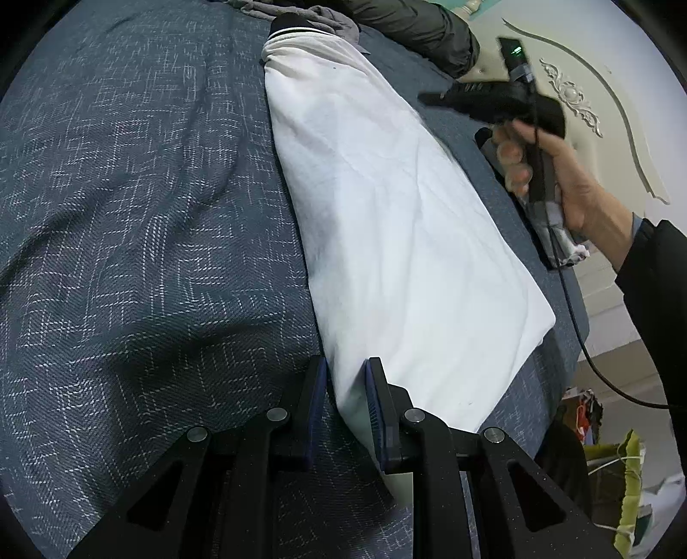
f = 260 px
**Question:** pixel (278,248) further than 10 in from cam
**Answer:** No.

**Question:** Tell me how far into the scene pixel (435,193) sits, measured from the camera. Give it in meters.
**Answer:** Approximately 0.194 m.

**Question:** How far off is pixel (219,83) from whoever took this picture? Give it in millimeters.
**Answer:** Approximately 138 mm.

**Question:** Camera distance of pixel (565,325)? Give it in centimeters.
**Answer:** Approximately 41.5 cm.

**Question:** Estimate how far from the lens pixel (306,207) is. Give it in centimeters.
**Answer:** Approximately 14.4 cm.

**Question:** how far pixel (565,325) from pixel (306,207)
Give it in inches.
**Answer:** Approximately 22.8 in.

